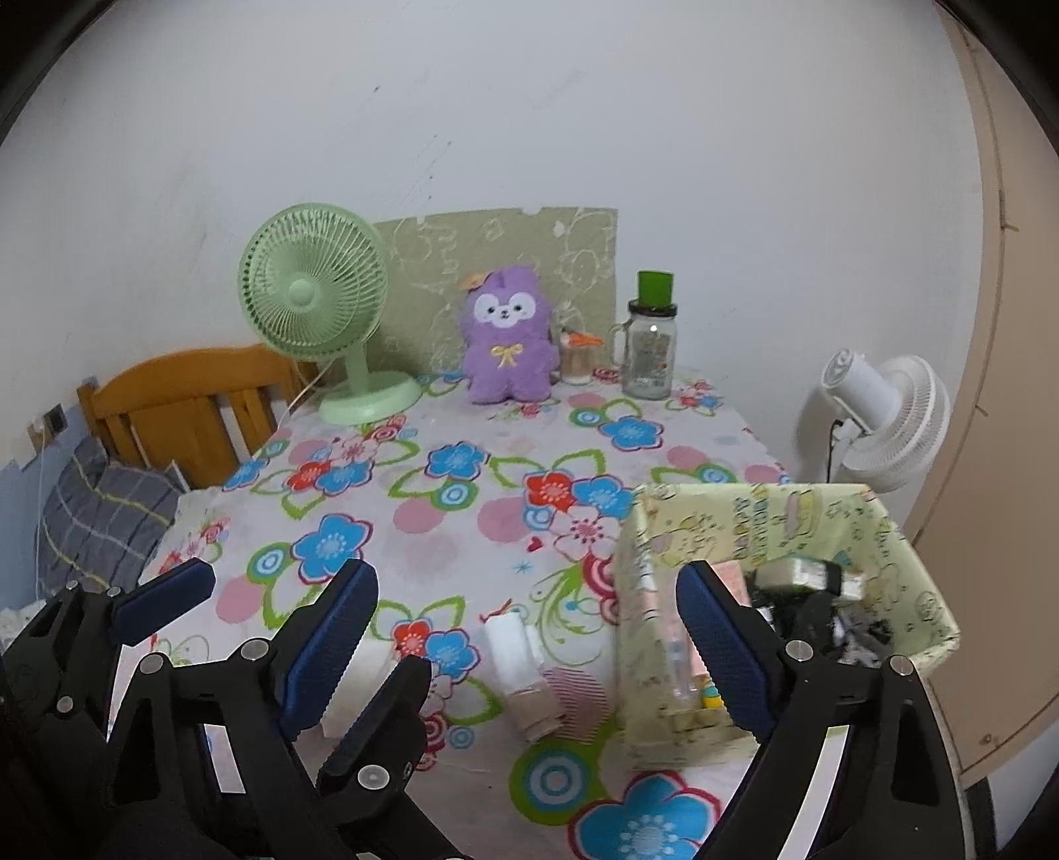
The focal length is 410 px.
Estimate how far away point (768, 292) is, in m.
0.62
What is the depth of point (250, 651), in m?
0.07
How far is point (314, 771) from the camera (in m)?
0.17
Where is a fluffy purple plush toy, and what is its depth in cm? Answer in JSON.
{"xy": [505, 321], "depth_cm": 57.2}
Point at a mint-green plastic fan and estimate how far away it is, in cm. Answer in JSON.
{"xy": [314, 266], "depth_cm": 40.7}
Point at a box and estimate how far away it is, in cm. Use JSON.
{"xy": [678, 524], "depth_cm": 25.5}
